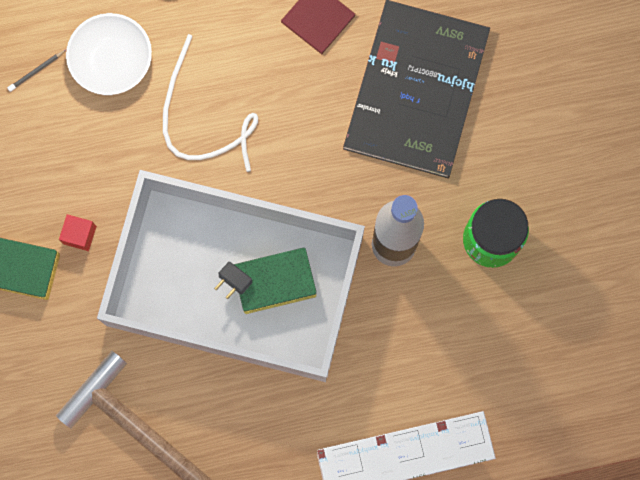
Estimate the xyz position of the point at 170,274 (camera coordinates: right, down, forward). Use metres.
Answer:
(-0.199, 0.046, 1.787)

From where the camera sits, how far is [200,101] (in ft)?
6.020

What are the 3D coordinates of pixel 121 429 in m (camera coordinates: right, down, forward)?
(-0.259, 0.247, 1.751)

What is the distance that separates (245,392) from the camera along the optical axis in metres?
1.760

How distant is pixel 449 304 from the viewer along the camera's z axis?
5.846 ft

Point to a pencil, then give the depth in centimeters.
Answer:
[35, 71], 183.6 centimeters

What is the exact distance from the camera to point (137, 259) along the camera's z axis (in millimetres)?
1790

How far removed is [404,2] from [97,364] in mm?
648

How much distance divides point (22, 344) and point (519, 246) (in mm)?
662

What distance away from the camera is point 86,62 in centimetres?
183.9

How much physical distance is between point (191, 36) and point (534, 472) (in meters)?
0.745

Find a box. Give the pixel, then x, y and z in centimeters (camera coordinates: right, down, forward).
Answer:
(410, 451), at (9.9, 23.2, 147.3)

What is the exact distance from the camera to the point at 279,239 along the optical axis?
5.891 feet

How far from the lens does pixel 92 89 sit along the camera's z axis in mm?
1802

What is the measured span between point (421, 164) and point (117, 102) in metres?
0.423

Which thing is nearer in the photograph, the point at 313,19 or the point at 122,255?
the point at 122,255

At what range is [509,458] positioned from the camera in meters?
1.744
